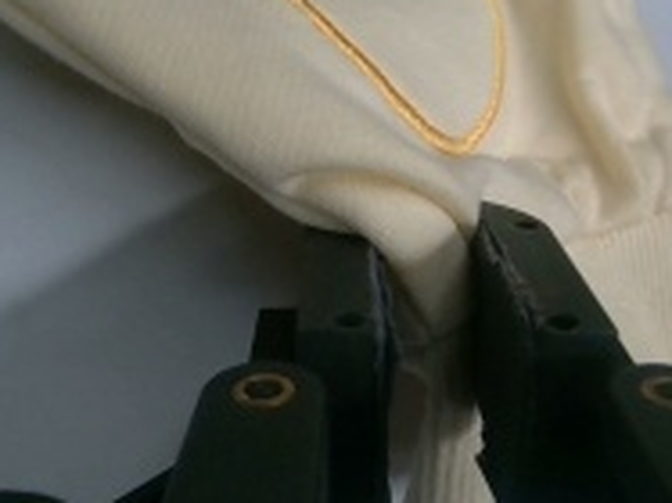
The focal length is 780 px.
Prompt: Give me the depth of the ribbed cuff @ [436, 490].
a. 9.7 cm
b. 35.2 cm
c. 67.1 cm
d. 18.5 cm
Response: a

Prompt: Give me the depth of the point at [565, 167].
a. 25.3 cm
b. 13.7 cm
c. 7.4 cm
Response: b

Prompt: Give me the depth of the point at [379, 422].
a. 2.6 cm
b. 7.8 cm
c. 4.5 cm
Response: b

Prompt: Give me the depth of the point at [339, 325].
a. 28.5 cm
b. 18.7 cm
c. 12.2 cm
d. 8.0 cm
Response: d

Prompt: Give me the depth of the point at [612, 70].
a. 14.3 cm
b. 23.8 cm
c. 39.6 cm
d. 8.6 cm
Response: a

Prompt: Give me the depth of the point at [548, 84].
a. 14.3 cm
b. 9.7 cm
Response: a

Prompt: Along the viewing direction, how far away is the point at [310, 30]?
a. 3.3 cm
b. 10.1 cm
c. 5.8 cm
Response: b

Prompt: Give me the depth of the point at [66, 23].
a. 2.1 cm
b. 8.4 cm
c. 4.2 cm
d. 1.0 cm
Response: b

